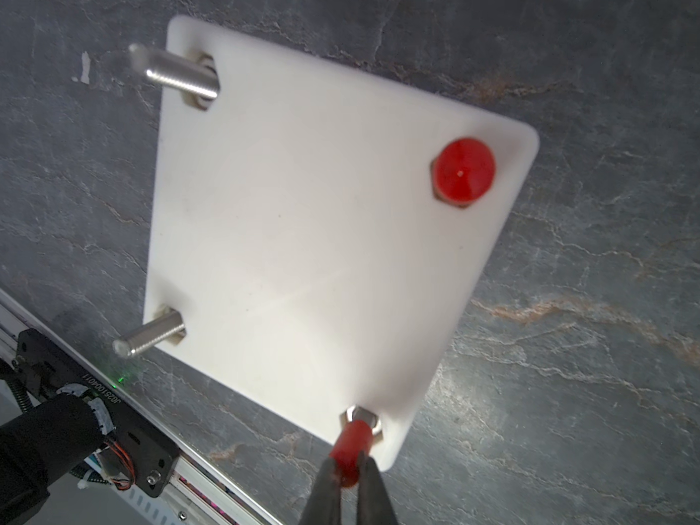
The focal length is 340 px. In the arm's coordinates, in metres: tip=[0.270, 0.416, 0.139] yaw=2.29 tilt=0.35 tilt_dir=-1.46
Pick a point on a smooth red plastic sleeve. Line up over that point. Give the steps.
Smooth red plastic sleeve: pixel (354, 438)
Spot straight below the gripper: (348, 475)
Error right in the picture ≈ -0.001 m
Error up in the picture ≈ 0.005 m
Picture right, in the arm's axes = (cos(yaw), sin(yaw)) = (cos(2.29), sin(2.29)) = (-0.659, 0.752)
Picture up, in the arm's axes = (-sin(yaw), cos(yaw)) = (-0.752, -0.659)
Move = error right × picture right + error up × picture up = -0.001 × (-0.659, 0.752) + 0.005 × (-0.752, -0.659) = (-0.003, -0.004) m
Goal = tip + move = (0.270, 0.416) + (-0.003, -0.004) = (0.267, 0.412) m
Length of the move = √((-0.003)² + (-0.004)²) = 0.005 m
Already lined up (within 0.02 m)? 0.005 < 0.02, so yes
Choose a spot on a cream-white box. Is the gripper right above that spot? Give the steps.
Cream-white box: pixel (304, 229)
Spot straight below the gripper: (348, 475)
Error right in the picture ≈ -0.019 m
Error up in the picture ≈ 0.062 m
Picture right, in the arm's axes = (cos(yaw), sin(yaw)) = (cos(2.29), sin(2.29)) = (-0.659, 0.752)
Picture up, in the arm's axes = (-sin(yaw), cos(yaw)) = (-0.752, -0.659)
Move = error right × picture right + error up × picture up = -0.019 × (-0.659, 0.752) + 0.062 × (-0.752, -0.659) = (-0.034, -0.055) m
Goal = tip + move = (0.270, 0.416) + (-0.034, -0.055) = (0.236, 0.361) m
Length of the move = √((-0.034)² + (-0.055)²) = 0.065 m
Lined up (within 0.02 m)? 0.065 ≥ 0.02, so no
